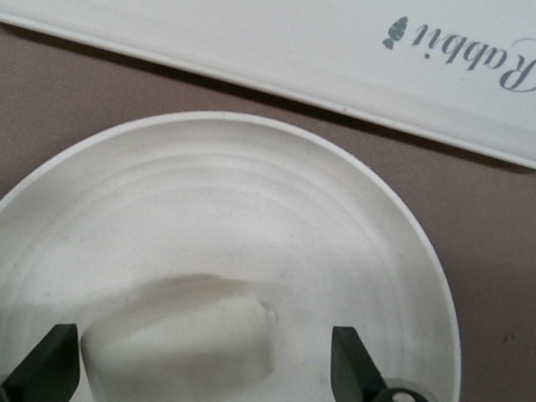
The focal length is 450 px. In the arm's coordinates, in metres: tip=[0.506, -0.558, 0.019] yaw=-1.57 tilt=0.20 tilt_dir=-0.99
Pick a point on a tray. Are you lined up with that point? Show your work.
Tray: at (439, 20)
Spot straight below the gripper: (204, 354)
Gap right in the picture ≈ 0.110 m
Gap up in the picture ≈ 0.134 m
Picture right, in the arm's axes = (cos(yaw), sin(yaw)) = (cos(-1.57), sin(-1.57)) = (0.001, -1.000)
Picture up, in the arm's axes = (-sin(yaw), cos(yaw)) = (1.000, 0.001)
Move = gap right × picture right + gap up × picture up = 0.110 × (0.001, -1.000) + 0.134 × (1.000, 0.001) = (0.134, -0.110) m
New position = tip + move = (0.506, -0.558) + (0.134, -0.110) = (0.640, -0.668) m
Distance to move = √(0.134² + (-0.110)²) = 0.173 m
Lined up (within 0.02 m)? 0.173 ≥ 0.02, so no
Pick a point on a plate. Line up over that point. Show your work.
Plate: at (243, 197)
Spot straight below the gripper: (204, 354)
Gap right in the picture ≈ 0.018 m
Gap up in the picture ≈ 0.057 m
Picture right, in the arm's axes = (cos(yaw), sin(yaw)) = (cos(-1.57), sin(-1.57)) = (0.001, -1.000)
Picture up, in the arm's axes = (-sin(yaw), cos(yaw)) = (1.000, 0.001)
Move = gap right × picture right + gap up × picture up = 0.018 × (0.001, -1.000) + 0.057 × (1.000, 0.001) = (0.057, -0.018) m
New position = tip + move = (0.506, -0.558) + (0.057, -0.018) = (0.563, -0.576) m
Distance to move = √(0.057² + (-0.018)²) = 0.060 m
Already lined up (within 0.02 m)? 0.060 ≥ 0.02, so no
